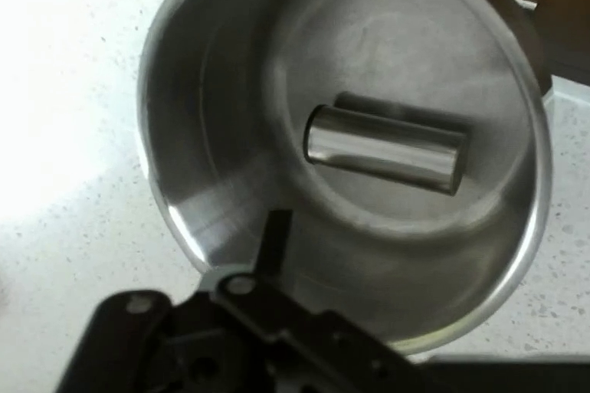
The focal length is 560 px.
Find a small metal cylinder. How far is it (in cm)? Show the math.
Location: (408, 153)
Opposite edges: (304, 133), (463, 165)
Apparent span = sqrt((463 - 304)**2 + (165 - 133)**2) = 162 px
Real span ~ 8.1 cm
Distance from the camera = focal length * real span / apparent span = 560 * 8.1 / 162 = 28.0 cm
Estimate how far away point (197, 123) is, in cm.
27.3
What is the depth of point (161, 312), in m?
0.105
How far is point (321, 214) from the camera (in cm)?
32.4
